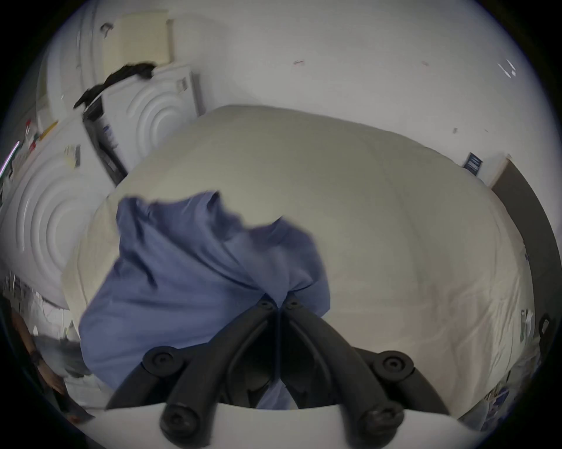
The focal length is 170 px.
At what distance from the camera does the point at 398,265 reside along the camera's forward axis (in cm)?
23.1

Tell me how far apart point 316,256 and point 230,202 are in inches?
7.57

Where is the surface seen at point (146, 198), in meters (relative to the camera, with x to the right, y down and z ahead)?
(-0.341, -0.068, 0.328)

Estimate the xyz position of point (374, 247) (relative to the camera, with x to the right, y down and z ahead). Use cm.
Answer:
(15.8, 3.8, 25.3)

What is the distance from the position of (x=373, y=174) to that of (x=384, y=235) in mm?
195

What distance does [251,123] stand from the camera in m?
0.585

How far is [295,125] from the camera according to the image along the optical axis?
0.574m

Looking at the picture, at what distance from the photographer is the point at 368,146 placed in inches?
19.55

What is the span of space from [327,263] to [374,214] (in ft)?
0.495

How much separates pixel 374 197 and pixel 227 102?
1.011 meters

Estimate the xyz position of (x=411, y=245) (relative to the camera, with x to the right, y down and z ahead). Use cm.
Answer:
(25.0, 4.0, 25.3)

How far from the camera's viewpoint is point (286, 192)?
0.328m

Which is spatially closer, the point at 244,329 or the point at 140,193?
the point at 244,329

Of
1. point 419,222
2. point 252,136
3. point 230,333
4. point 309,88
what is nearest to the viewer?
point 230,333

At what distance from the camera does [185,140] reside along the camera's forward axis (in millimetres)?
519

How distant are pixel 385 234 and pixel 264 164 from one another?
312 millimetres

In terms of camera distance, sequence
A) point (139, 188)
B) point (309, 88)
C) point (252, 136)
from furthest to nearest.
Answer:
point (309, 88) > point (252, 136) > point (139, 188)

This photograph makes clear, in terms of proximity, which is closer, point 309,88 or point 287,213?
point 287,213

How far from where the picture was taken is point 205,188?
1.107 feet

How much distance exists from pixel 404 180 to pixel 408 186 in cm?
2.9

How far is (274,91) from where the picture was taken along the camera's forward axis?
0.721 meters

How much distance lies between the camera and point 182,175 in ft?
1.228

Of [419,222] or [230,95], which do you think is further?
[230,95]
